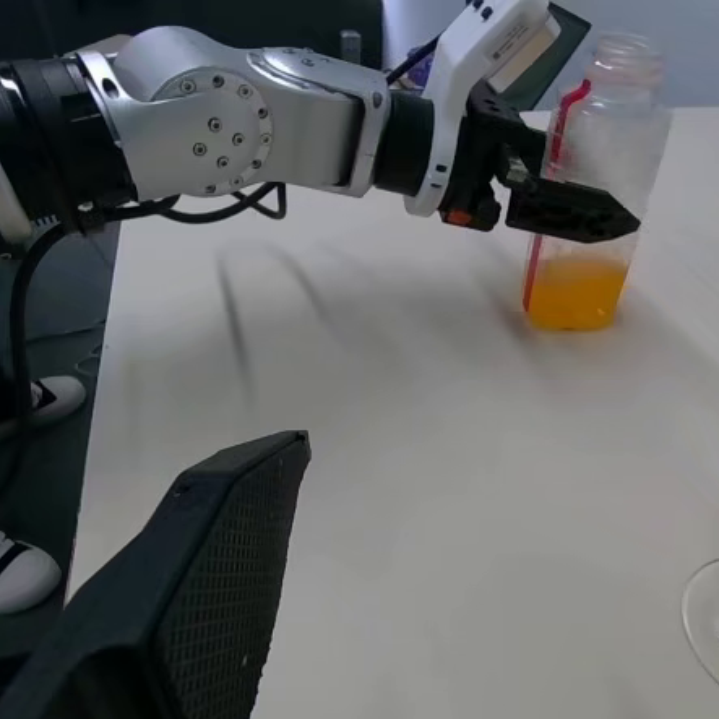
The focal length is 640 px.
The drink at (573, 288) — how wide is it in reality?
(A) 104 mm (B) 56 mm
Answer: B
